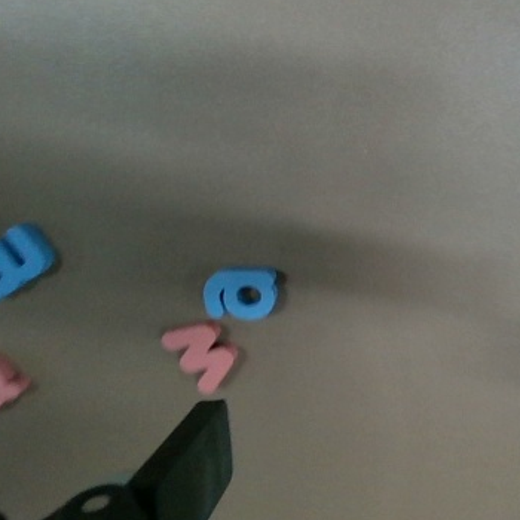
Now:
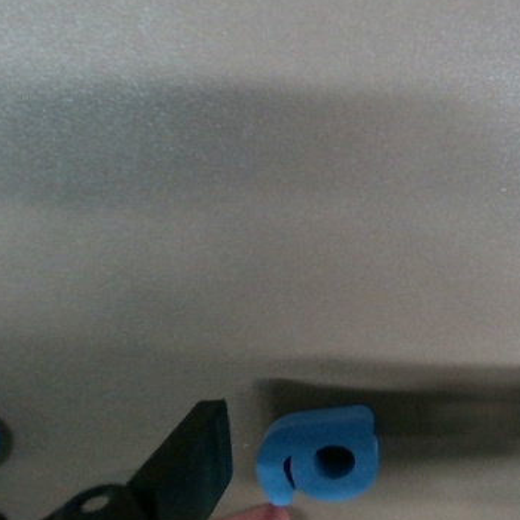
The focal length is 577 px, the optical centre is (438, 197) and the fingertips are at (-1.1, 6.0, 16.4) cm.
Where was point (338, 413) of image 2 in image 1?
[252, 271]
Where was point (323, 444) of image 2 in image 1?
[243, 285]
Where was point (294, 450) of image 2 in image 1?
[226, 286]
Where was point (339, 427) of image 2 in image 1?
[253, 277]
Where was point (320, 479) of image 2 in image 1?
[240, 305]
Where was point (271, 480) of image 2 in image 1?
[211, 301]
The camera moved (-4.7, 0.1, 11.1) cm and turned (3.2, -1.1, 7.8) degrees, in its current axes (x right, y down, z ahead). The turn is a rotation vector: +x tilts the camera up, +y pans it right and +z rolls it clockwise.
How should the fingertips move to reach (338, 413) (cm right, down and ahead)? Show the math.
Same point in image 1: (252, 271)
Lens distortion: small
Without the rotation = (252, 271) rotated by (-3.2, 1.1, -7.8) degrees = (276, 327)
Disparity in y = 327 - 413 = -86 px
Pixels from centre = 327 - 197 = 130 px
Depth = (focal length * move down - pixels from centre * move ahead) / disparity = (577 * 0.1 - 130 * 11.1) / (-86) = (57.7 - 1443) / (-86) = -1385.3 / (-86) = 16.1 cm
Right of the camera = (x - centre x) * depth / focal length = (338 - 438) * 16.1 / 577 = -2.8 cm
Down from the camera = (y - centre y) * depth / focal length = (413 - 197) * 16.1 / 577 = 6.0 cm
Offset = (right, down, depth) - fingertips = (-2.8, 6.0, 16.1) - (-1.1, 6.0, 16.4) = (-1.7, 0.0, -0.3) cm
Between the fingers? yes
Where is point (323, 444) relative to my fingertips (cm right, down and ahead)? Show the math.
Same point in image 1: (243, 285)
Lens distortion: small
Without the rotation = (243, 285) rotated by (-3.2, 1.1, -7.8) degrees = (269, 343)
Disparity in y = 343 - 444 = -101 px
Pixels from centre = 343 - 197 = 146 px
Depth = (focal length * move down - pixels from centre * move ahead) / disparity = (577 * 0.1 - 146 * 11.1) / (-101) = (57.7 - 1620.6) / (-101) = -1562.9 / (-101) = 15.5 cm
Right of the camera = (x - centre x) * depth / focal length = (323 - 438) * 15.5 / 577 = -3.1 cm
Down from the camera = (y - centre y) * depth / focal length = (444 - 197) * 15.5 / 577 = 6.6 cm
Offset = (right, down, depth) - fingertips = (-3.1, 6.6, 15.5) - (-1.1, 6.0, 16.4) = (-2.0, 0.6, -0.9) cm
Between the fingers? maybe
